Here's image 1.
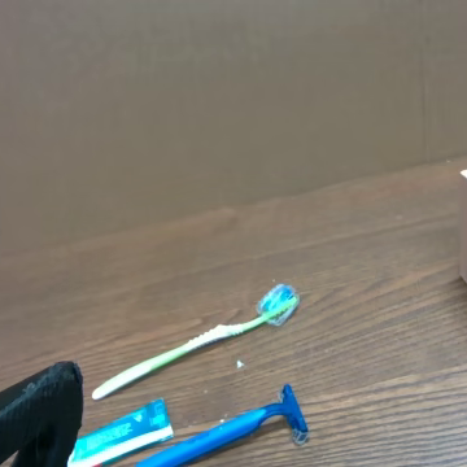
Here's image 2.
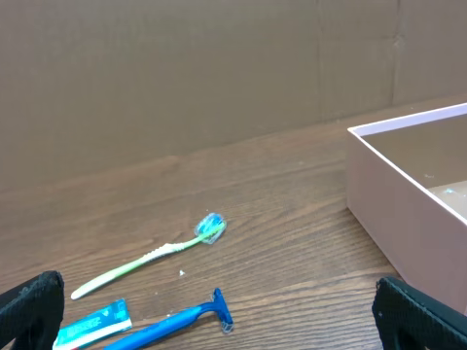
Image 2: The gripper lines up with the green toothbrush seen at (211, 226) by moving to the left.
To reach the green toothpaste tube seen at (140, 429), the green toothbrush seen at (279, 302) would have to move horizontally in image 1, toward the left.
